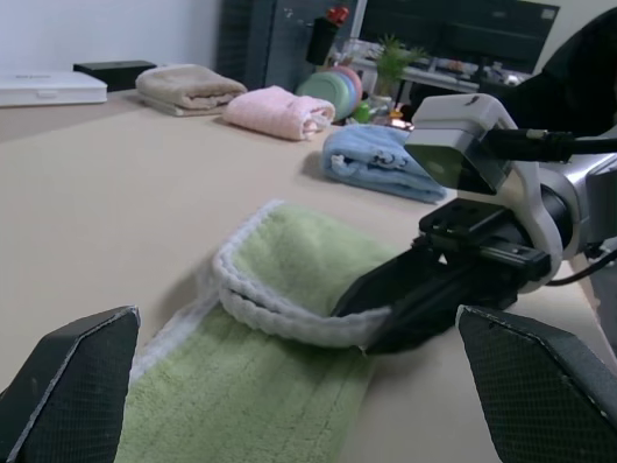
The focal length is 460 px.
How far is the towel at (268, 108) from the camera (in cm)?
75.1
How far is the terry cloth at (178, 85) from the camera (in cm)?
75.1
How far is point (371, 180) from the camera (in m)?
0.540
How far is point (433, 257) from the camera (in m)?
0.257
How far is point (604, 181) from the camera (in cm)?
24.6
